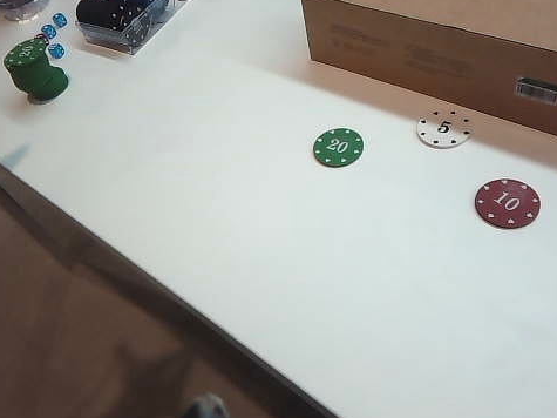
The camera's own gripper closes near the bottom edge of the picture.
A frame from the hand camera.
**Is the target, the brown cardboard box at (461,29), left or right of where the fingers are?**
right

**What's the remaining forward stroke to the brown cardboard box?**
311 millimeters

